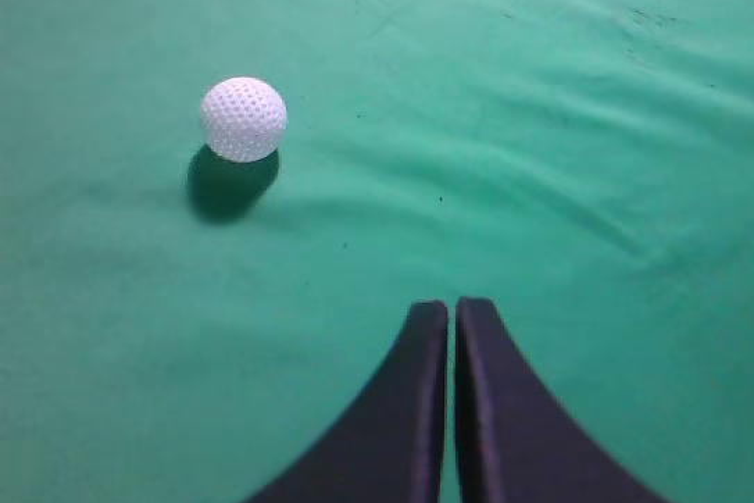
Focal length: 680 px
Horizontal alignment with the draped green backdrop cloth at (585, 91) requires moving which way, left or right?
1) right
2) left
=> 1)
The small dimpled white golf ball, relative to the gripper: left side or right side?
1) left
2) right
=> 1)
How far must the end effector move forward until its tips are level with the draped green backdrop cloth?
1) 281 mm
2) 196 mm
3) 136 mm
4) 404 mm
=> 1)
By how much should the gripper move forward to bring its tips level with the small dimpled white golf ball?
1) 195 mm
2) 121 mm
=> 1)
